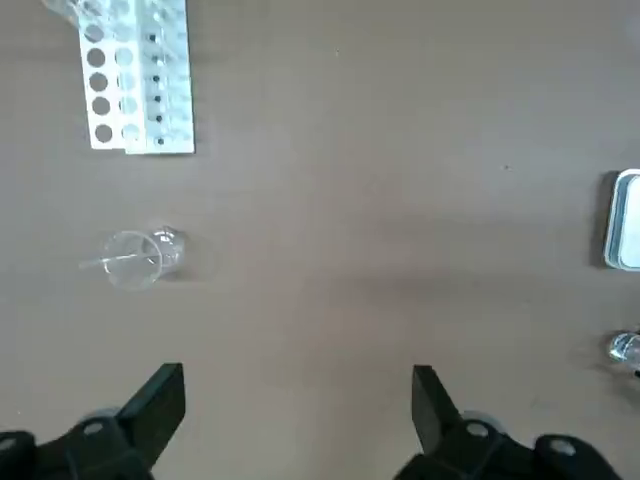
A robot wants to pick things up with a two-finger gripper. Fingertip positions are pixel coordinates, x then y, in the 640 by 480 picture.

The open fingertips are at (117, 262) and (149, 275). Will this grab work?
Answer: No

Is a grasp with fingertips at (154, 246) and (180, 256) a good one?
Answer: Yes

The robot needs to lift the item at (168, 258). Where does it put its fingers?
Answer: [[153, 266], [173, 275]]

